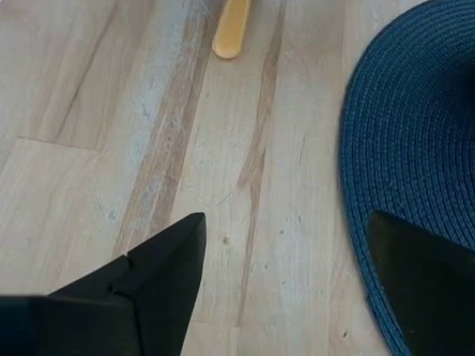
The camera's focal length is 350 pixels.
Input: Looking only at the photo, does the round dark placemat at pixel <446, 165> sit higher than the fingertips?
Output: yes
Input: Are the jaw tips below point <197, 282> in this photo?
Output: no
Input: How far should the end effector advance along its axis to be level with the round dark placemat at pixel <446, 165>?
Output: about 120 mm
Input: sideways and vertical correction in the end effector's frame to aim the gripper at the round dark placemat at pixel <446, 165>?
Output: right 119 mm, down 25 mm
